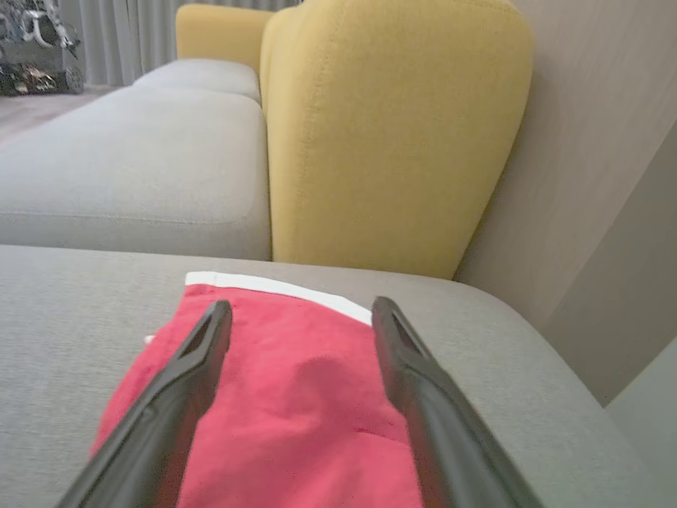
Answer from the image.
* **proximity winner point 106,21 vs the yellow backrest at 396,127:** the yellow backrest at 396,127
* **nearer item, point 104,298 vs point 155,75:** point 104,298
* **the yellow backrest at 396,127 / point 104,298 distance:** 37.6 cm
* **point 18,128 → point 106,21 length:** 165.4 cm
* **distance to point 18,128 minus distance to point 65,224:** 128.8 cm
